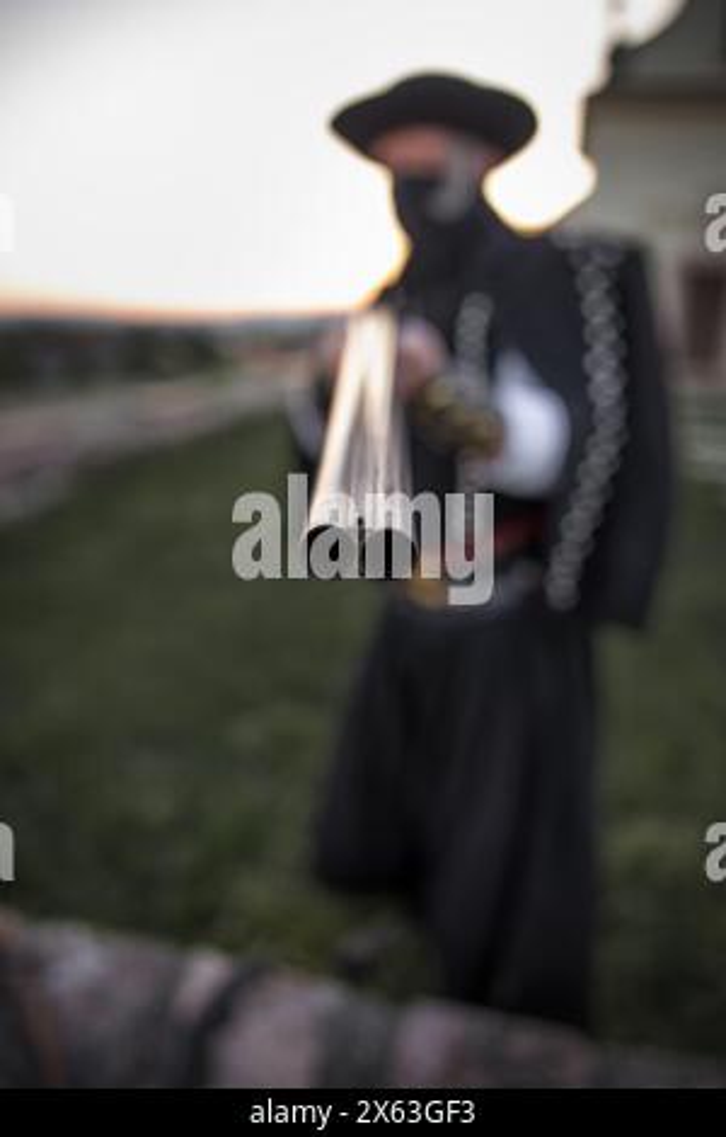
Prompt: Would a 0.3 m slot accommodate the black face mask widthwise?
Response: yep

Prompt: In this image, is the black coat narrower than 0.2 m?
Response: nope

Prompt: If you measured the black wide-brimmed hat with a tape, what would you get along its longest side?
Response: around 0.35 m

